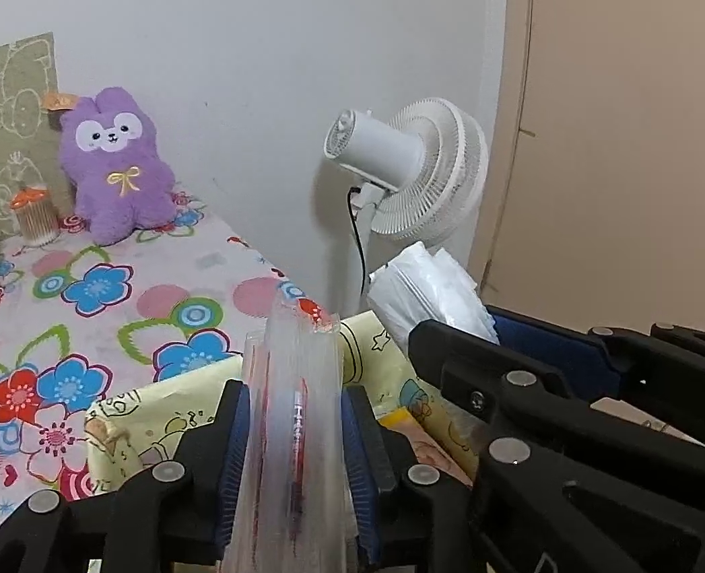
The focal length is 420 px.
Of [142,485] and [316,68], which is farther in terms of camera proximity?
[316,68]

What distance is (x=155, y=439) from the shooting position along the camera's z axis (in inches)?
7.16

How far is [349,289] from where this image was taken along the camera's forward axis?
108.5 cm

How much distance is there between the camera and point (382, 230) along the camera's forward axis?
0.748 metres

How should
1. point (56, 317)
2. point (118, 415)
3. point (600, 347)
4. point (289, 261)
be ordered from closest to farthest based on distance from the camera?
point (600, 347), point (118, 415), point (56, 317), point (289, 261)

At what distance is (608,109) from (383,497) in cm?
105.4

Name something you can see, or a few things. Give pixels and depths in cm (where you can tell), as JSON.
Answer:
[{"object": "purple plush", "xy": [120, 167], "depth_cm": 43.9}, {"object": "flowered tablecloth", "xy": [16, 343], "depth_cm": 30.2}, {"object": "red strip", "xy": [292, 497], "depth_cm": 9.4}, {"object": "beige door", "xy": [656, 87]}, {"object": "small mushroom jar", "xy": [36, 218], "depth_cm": 42.4}]

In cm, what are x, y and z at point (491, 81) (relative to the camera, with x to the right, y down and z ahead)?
(40.3, -55.6, 100.4)

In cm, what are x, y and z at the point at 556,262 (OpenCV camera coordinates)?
(58.6, -6.8, 108.3)

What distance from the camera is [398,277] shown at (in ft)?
0.441

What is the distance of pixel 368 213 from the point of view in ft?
2.430

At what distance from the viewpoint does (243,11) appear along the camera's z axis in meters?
0.547

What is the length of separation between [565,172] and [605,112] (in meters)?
0.204

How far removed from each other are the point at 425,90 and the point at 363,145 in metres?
0.393

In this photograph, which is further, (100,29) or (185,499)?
(100,29)

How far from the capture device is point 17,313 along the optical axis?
0.335 m

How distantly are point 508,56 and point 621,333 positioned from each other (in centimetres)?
111.0

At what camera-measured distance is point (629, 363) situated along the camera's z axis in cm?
9.8
